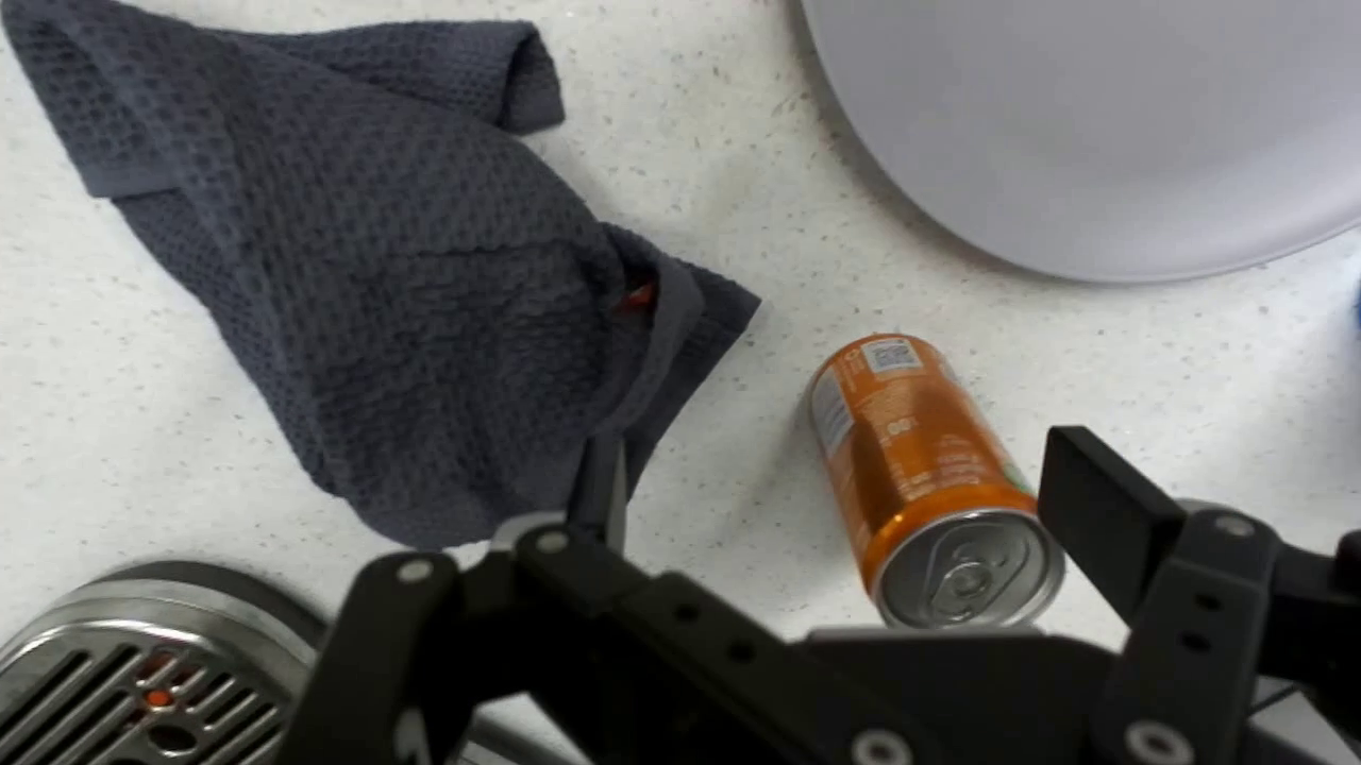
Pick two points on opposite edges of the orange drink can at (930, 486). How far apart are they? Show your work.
Real size ≈ 5.3 cm
Edges: (845, 525), (1006, 452)
Size in pixels = sqrt((1006 - 845)^2 + (525 - 452)^2) = 177 px
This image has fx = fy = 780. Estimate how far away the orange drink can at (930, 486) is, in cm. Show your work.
Distance from the camera = focal length * real size / size in pixels = 780 * 5.3 / 177 = 23.4 cm
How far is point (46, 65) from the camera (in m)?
0.201
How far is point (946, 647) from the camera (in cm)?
9.1
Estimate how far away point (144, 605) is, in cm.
30.6
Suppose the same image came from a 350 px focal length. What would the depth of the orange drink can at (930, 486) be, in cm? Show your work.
Distance from the camera = focal length * real size / size in pixels = 350 * 5.3 / 177 = 10.5 cm
